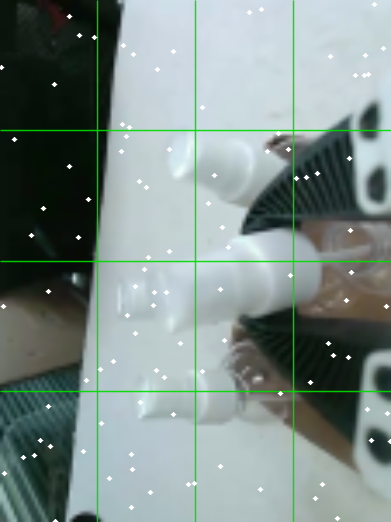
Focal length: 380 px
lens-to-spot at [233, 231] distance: 32 cm.
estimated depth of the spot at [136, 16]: 39 cm.
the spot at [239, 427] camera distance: 34 cm.
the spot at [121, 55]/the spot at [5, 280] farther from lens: The spot at [5, 280].
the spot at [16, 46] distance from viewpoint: 45 cm.
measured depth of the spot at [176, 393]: 16 cm.
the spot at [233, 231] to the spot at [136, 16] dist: 26 cm.
